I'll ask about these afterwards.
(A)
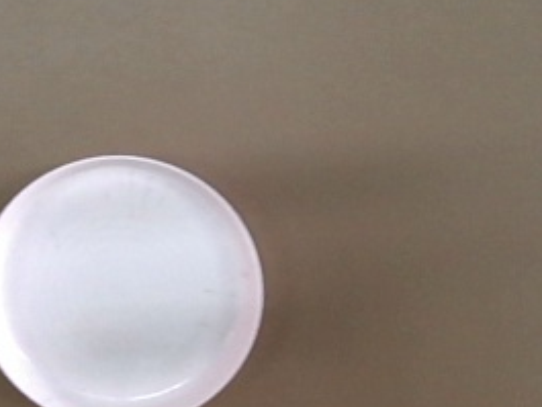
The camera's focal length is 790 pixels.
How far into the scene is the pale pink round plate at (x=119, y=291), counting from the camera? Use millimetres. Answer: 518 millimetres
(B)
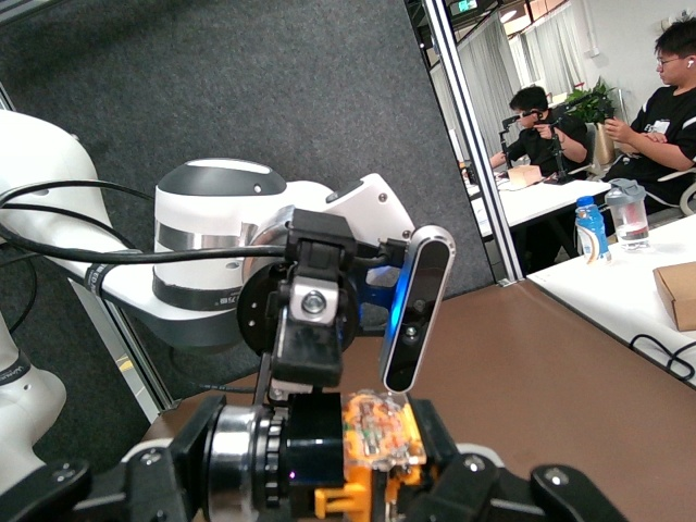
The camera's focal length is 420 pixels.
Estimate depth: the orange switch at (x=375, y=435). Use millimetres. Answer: 131 millimetres
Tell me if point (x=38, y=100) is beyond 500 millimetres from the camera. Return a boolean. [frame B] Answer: true
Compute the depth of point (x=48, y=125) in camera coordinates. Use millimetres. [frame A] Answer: 496 millimetres
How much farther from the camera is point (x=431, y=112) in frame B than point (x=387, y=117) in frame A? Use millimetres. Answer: 715 millimetres
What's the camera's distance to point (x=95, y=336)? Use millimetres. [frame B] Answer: 1265 millimetres
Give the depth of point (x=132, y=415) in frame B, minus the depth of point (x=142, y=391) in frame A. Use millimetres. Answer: 739 millimetres
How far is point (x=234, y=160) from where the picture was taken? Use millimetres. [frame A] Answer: 517 millimetres
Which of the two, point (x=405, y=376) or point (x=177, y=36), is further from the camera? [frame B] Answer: point (x=177, y=36)
